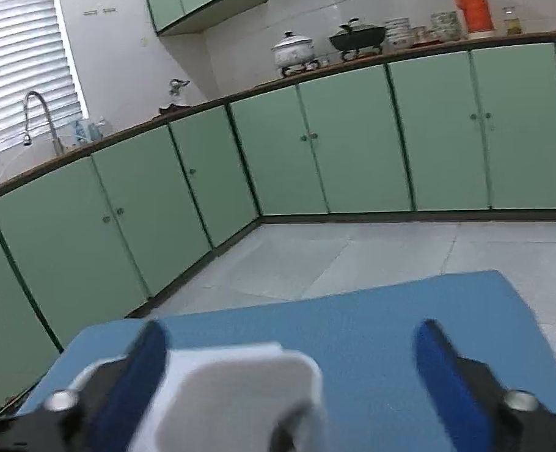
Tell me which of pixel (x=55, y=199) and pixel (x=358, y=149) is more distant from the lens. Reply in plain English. Pixel (x=358, y=149), it's more distant.
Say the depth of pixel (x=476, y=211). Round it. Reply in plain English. Somewhere near 5 ft.
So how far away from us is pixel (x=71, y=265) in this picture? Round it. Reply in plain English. It's roughly 4 ft from the lens.
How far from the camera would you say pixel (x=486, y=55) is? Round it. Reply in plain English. It's 4 ft away.
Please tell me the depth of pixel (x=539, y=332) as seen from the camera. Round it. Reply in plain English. 1 ft.
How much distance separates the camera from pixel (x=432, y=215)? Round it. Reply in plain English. Close to 5 ft.
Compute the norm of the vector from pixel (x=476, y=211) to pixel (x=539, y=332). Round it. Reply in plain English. Roughly 5 ft.
